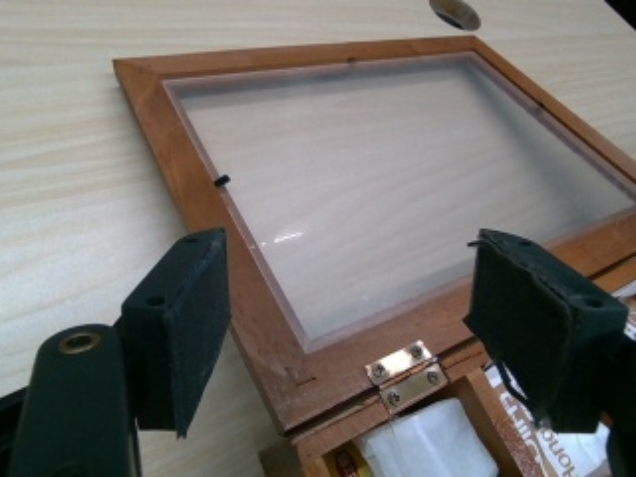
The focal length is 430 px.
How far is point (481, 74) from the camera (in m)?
0.33
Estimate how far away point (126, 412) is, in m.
0.06
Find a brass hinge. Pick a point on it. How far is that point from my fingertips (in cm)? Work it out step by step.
Where the fingertips would meet: pixel (352, 267), depth ~ 11.4 cm
Brass hinge: pixel (408, 376), depth ~ 13.7 cm
Forward = object depth - fingertip depth = 13.7 - 11.4 = 2.3 cm
Right of the fingertips ~ 2.0 cm
Down from the fingertips ~ 3.6 cm
Distance = sqrt(forward**2 + right**2 + down**2) = sqrt(2.3**2 + 2.0**2 + 3.6**2) = 4.7 cm
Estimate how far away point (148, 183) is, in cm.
20.1
